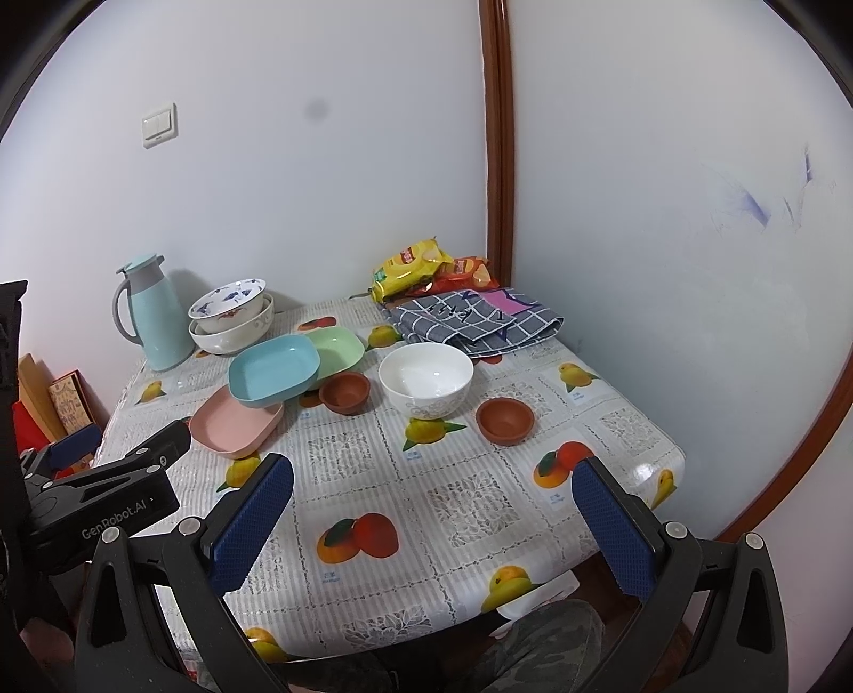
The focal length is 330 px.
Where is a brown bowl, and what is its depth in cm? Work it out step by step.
Pixel: (505, 419)
Opposite edges: (476, 421), (534, 421)
Size in the image = 534 - 476 = 58 px
Actual size ≈ 7.1 cm
Distance = focal length * actual size / size in the image = 330 * 7.1 / 58 = 40.4 cm
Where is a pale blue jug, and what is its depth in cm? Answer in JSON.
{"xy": [161, 323], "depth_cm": 49.4}
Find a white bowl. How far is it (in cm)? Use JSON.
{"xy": [425, 378], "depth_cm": 47.0}
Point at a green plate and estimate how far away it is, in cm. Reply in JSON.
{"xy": [339, 347], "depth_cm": 56.1}
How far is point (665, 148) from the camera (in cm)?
32.9
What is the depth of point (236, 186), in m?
0.54
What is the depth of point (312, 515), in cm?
30.6
